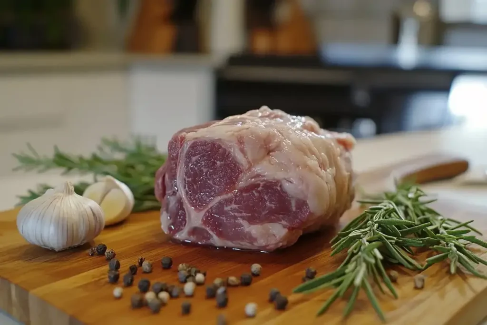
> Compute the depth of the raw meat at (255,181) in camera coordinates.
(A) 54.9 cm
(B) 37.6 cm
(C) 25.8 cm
A
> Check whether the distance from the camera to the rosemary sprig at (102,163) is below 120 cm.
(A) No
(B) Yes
B
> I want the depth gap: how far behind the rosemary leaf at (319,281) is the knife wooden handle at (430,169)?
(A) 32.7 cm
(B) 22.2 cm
A
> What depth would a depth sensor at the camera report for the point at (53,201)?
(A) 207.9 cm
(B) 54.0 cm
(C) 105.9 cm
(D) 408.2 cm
B
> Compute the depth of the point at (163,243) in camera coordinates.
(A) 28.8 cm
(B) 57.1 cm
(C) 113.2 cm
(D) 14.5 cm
B
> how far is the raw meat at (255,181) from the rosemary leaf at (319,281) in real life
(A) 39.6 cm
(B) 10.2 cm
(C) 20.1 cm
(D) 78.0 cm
B
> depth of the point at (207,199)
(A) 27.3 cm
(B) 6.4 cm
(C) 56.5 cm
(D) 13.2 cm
C
